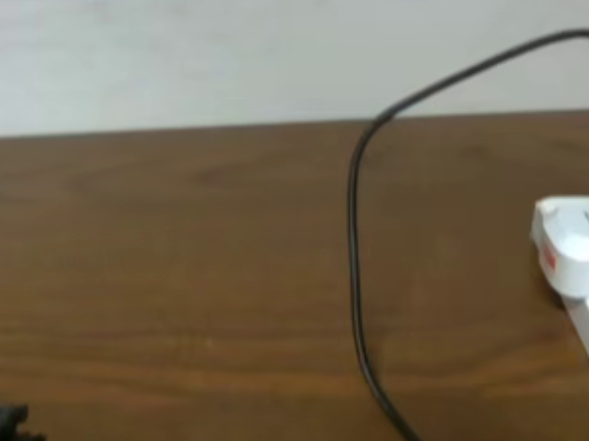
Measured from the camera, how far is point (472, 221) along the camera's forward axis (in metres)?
0.45

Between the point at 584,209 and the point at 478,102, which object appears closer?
the point at 584,209

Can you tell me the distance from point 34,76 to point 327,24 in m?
0.28

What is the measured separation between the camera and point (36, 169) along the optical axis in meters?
0.59

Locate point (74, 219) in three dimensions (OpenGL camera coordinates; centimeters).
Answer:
(-16.8, 0.1, -50.6)

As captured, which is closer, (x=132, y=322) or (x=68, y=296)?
(x=132, y=322)

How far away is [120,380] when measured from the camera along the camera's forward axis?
1.146 ft

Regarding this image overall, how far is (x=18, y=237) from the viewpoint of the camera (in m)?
0.49

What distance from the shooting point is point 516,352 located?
13.18 inches

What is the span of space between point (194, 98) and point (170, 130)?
42 millimetres

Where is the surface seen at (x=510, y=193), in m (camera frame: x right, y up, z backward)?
(0.162, 0.020, -0.477)

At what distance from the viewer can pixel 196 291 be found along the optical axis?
1.349 feet

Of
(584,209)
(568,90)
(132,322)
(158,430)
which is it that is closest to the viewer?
(158,430)

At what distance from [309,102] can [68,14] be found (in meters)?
0.23

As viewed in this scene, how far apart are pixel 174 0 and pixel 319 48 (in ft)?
0.44

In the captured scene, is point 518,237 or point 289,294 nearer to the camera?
point 289,294

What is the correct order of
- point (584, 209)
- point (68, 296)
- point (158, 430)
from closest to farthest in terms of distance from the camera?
point (158, 430)
point (584, 209)
point (68, 296)

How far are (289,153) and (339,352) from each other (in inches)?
10.14

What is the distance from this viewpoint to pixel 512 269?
1.301 feet

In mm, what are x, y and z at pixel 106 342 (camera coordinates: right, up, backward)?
(-107, -70, -376)

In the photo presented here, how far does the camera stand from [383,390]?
0.32 m

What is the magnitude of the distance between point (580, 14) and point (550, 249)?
0.32 m

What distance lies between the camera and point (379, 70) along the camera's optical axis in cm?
59.5
